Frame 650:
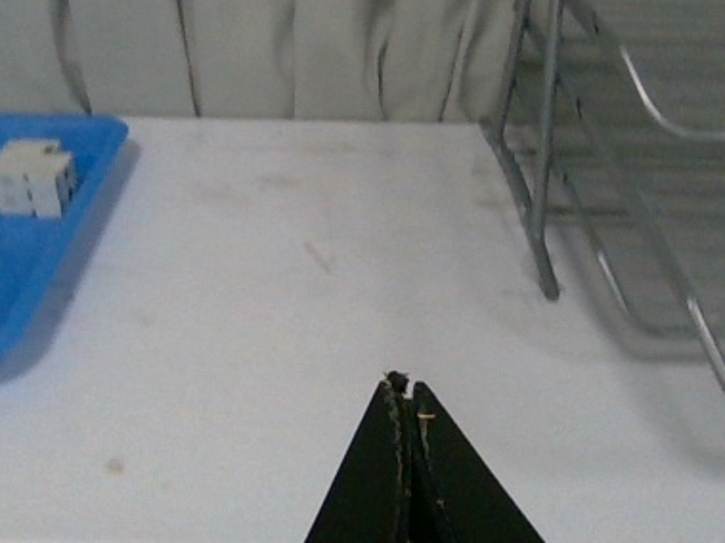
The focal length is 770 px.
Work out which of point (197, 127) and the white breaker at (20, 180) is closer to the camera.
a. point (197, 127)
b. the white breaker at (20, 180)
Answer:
b
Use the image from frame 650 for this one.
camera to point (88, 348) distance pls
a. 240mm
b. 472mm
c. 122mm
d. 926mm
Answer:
b
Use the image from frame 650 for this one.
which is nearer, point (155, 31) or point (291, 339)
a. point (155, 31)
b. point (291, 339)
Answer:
b
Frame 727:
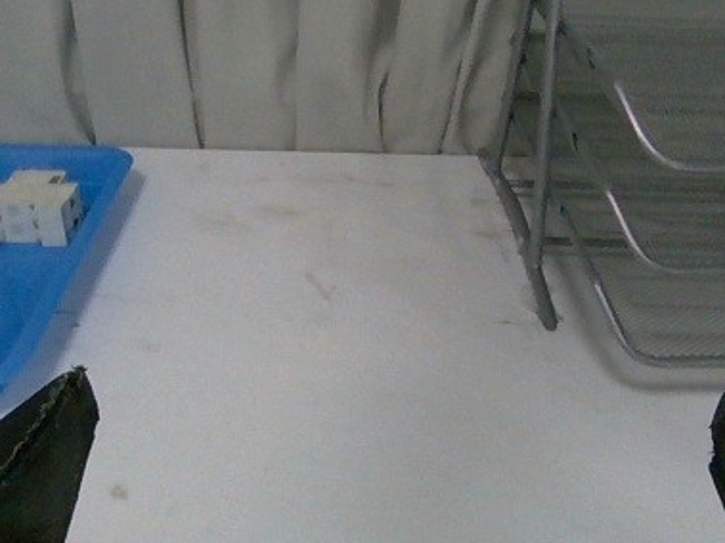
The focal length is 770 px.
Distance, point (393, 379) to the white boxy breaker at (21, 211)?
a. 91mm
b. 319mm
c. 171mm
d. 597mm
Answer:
b
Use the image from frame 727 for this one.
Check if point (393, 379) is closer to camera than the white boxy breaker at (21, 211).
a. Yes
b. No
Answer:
a
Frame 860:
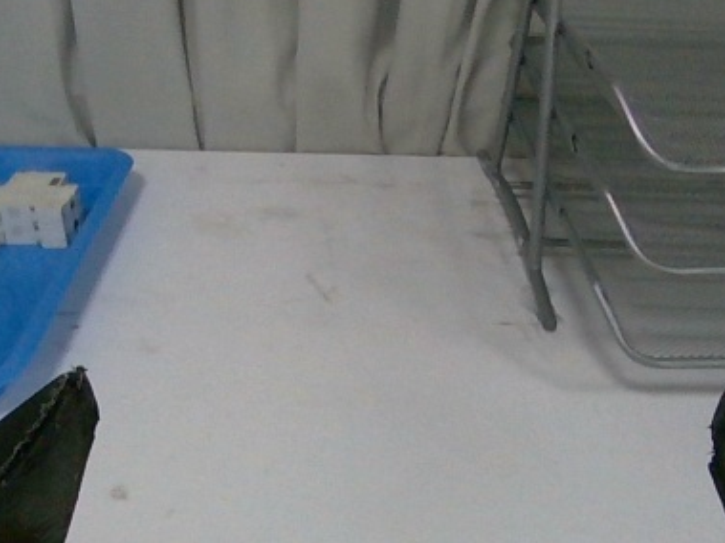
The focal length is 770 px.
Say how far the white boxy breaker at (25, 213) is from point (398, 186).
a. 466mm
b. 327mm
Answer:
b
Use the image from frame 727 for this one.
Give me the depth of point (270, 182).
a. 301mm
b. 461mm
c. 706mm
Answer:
c
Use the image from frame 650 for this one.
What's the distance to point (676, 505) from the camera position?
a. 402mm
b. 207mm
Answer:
a
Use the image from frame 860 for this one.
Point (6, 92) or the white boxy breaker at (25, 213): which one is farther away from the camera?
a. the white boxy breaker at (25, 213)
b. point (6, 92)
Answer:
b
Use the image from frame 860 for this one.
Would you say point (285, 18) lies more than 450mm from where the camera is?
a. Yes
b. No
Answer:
a
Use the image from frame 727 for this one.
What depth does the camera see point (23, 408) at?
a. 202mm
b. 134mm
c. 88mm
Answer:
c
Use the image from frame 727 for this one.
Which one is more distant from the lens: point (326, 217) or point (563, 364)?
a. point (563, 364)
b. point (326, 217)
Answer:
b
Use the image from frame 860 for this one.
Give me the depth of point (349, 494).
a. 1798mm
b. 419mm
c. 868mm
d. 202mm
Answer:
b
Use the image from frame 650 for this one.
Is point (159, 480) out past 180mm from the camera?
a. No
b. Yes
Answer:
b
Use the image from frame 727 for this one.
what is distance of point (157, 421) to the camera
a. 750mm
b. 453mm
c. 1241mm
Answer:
b
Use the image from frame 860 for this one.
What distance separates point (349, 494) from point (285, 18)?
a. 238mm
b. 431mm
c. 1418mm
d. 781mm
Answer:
b
